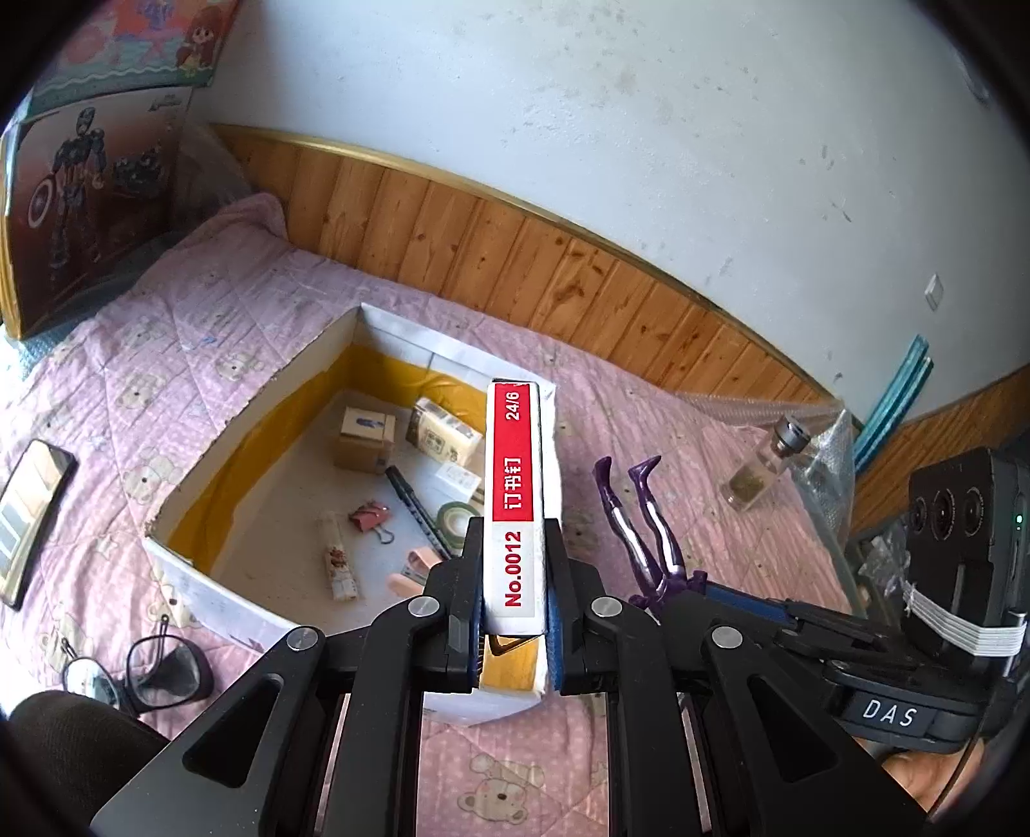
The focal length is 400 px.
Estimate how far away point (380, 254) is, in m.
0.674
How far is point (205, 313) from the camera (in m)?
0.421
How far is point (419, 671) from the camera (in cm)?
6.5
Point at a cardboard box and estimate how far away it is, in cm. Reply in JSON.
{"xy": [362, 443], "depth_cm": 34.2}
